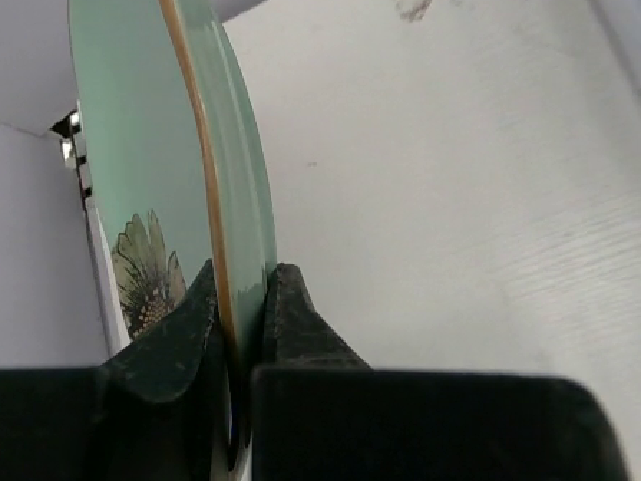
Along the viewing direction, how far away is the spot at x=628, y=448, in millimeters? ~289 millimeters
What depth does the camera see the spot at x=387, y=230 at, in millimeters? ~340 millimeters
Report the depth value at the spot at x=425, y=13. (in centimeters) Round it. ~35 centimeters
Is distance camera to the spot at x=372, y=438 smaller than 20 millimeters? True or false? false
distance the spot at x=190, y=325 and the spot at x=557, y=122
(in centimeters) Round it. ~28 centimeters
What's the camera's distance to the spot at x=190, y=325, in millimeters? ~99 millimeters
